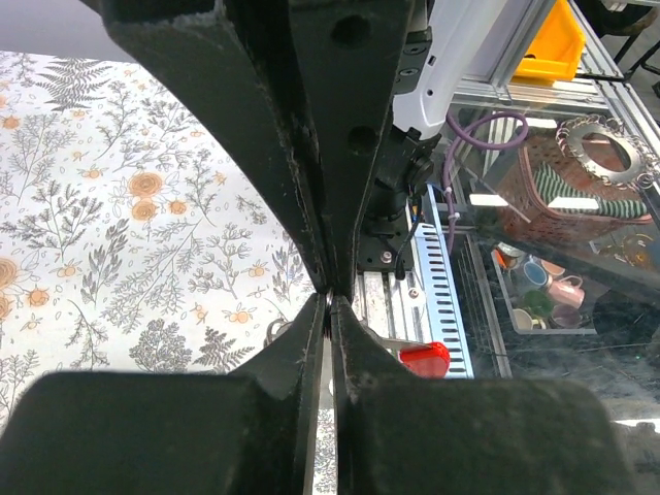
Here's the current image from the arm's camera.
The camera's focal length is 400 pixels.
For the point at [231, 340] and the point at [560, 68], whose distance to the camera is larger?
The point at [560, 68]
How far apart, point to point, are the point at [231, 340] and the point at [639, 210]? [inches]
24.4 inches
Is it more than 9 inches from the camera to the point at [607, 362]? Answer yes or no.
Yes
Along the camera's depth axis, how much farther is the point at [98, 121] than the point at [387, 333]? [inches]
4.2 inches
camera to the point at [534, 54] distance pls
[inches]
30.3 inches
